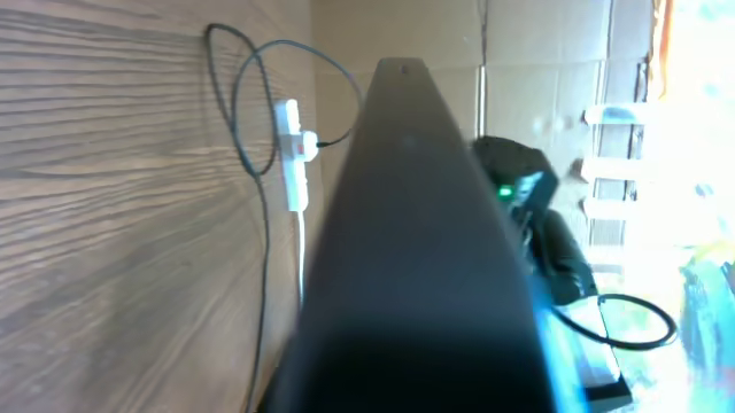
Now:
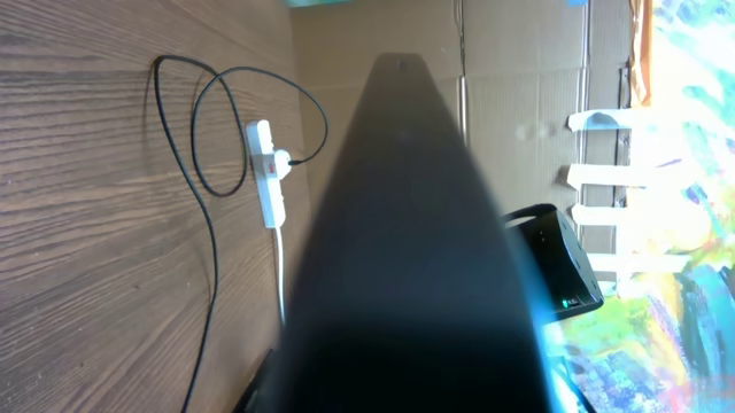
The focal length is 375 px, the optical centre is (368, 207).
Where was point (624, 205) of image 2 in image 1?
[634, 199]
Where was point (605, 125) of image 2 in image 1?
[621, 119]
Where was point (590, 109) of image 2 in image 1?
[607, 102]
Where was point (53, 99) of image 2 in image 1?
[120, 56]
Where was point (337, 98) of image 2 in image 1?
[354, 82]
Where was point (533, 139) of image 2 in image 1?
[549, 131]
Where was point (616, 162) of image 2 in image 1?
[629, 156]
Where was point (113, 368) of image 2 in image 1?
[169, 348]
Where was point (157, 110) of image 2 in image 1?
[209, 79]
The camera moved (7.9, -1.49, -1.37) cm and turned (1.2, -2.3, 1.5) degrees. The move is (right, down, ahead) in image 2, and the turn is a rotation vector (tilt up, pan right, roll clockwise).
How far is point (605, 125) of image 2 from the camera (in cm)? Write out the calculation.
Same point in image 1: (621, 119)
Lens distortion: small
Without the rotation = (621, 119) rotated by (-1.2, 2.3, -1.5) degrees = (640, 118)
Disparity in x = 640 - 605 = 35 px
Pixels from centre = 640 - 368 = 272 px
Depth = (focal length · move right - pixels from centre · move ahead) / disparity = (375 · 7.9 - 272 · (-1.37)) / 35 = (2962.5 - (-372.64)) / 35 = 3335.14 / 35 = 95.3 cm
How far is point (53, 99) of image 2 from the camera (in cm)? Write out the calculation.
Same point in image 1: (120, 56)
Lens distortion: small
Without the rotation = (120, 56) rotated by (-1.2, 2.3, -1.5) degrees = (139, 75)
Disparity in x = 139 - 53 = 86 px
Pixels from centre = 139 - 368 = -229 px
Depth = (focal length · move right - pixels from centre · move ahead) / disparity = (375 · 7.9 - (-229) · (-1.37)) / 86 = (2962.5 - 313.73) / 86 = 2648.77 / 86 = 30.8 cm
